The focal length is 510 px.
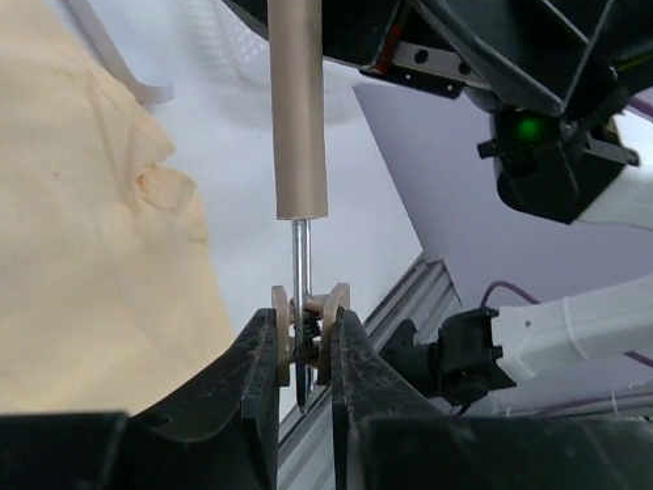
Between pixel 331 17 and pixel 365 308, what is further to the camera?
pixel 365 308

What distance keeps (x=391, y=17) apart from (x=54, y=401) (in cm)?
27.1

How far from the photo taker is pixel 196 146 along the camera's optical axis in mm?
459

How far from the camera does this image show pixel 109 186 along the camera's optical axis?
36.7 centimetres

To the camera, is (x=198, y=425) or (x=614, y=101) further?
(x=614, y=101)

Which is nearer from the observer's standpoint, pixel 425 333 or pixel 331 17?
pixel 331 17

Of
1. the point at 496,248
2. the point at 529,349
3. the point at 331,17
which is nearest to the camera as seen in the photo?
the point at 331,17

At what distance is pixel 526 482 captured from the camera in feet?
0.100

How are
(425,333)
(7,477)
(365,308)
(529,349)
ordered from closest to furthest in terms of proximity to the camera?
(7,477) → (529,349) → (365,308) → (425,333)

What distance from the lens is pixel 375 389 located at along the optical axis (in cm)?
8.5

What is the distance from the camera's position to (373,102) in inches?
31.99

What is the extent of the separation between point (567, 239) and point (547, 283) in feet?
0.258

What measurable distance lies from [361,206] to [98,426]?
657 millimetres

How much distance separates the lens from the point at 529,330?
0.496 metres

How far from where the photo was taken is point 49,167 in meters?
0.335

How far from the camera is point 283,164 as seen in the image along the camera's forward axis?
12.8cm

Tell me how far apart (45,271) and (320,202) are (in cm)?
24.8

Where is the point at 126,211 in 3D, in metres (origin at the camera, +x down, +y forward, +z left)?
(-0.024, 0.371, 0.144)

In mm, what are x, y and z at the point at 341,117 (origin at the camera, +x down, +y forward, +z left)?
(-178, 721, -21)

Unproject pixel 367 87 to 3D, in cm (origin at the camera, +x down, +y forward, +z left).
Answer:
(-24.6, 80.8, -6.4)

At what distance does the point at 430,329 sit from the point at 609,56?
1.777 ft

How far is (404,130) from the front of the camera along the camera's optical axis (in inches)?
31.81

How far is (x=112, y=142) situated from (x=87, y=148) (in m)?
0.022
